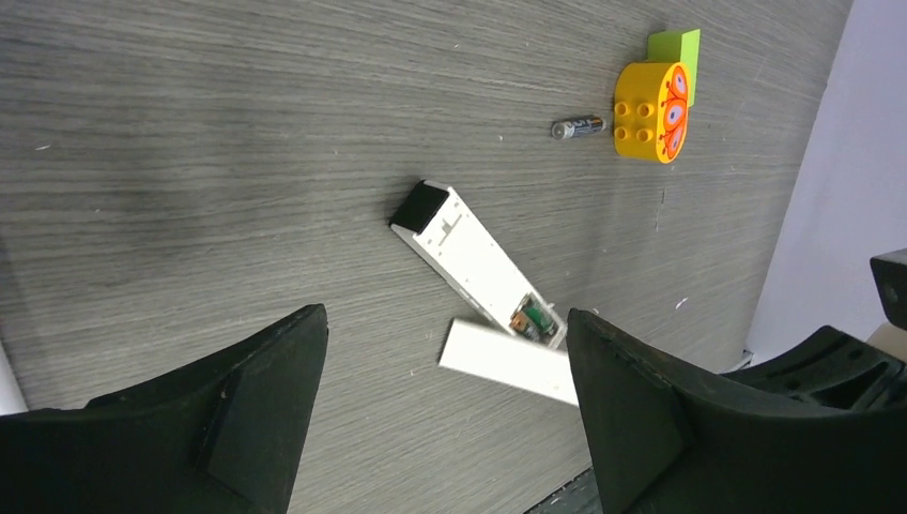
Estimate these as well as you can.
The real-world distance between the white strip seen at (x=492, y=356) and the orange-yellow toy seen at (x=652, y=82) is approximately 19.4cm.
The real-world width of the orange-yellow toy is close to 4.9cm.
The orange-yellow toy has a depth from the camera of 28.5cm.
